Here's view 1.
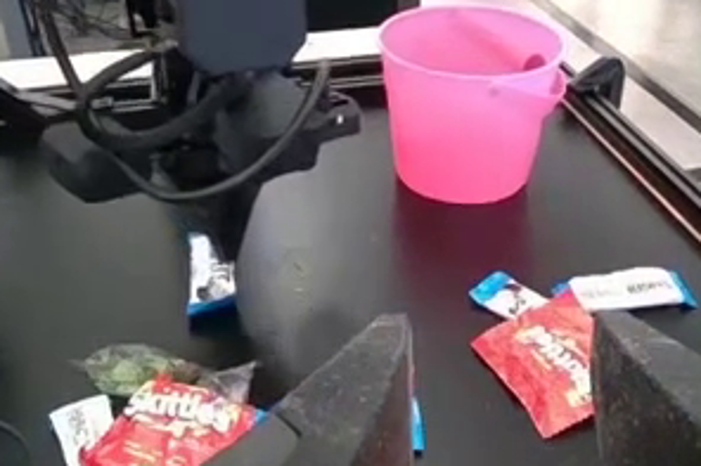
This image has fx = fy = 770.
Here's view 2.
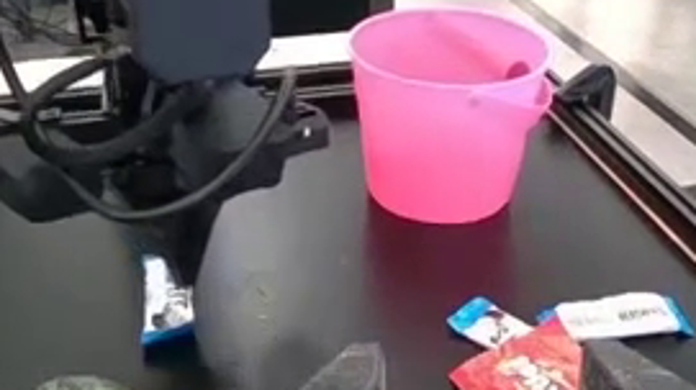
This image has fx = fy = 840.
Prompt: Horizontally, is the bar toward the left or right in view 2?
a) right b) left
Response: b

